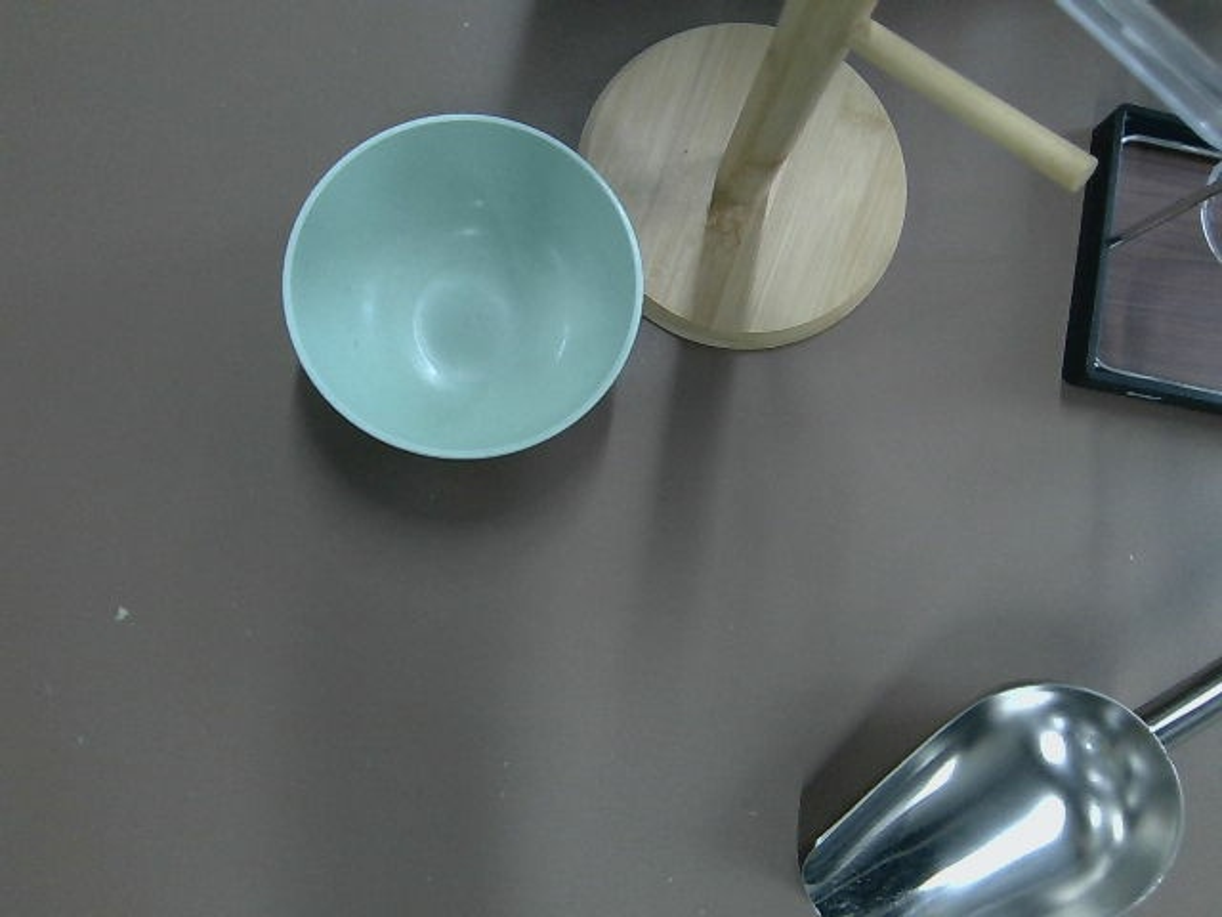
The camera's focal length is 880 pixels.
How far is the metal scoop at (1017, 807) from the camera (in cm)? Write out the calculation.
Physical span: about 14.3 cm
Edge pixels: (824, 834), (1179, 786)
Span in pixels = sqrt((1179 - 824)^2 + (834 - 786)^2) = 358 px
Distance from the camera = focal length * physical span / span in pixels = 880 * 14.3 / 358 = 35.2 cm
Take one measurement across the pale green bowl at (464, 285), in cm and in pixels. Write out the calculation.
Physical span: about 13.5 cm
Edge pixels: (283, 286), (642, 286)
Span in pixels = 642 - 283 = 359 px
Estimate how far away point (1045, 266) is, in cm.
41.6
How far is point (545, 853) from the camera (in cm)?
36.5
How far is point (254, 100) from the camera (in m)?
0.398
